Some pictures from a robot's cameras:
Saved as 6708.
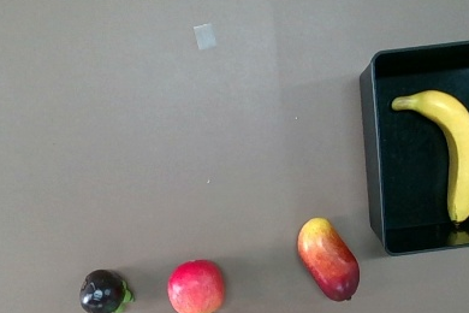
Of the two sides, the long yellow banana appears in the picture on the right.
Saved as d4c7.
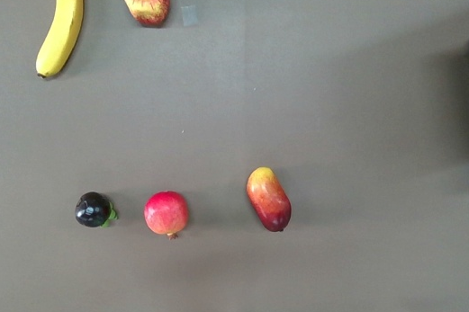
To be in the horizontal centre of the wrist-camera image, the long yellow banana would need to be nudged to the right.
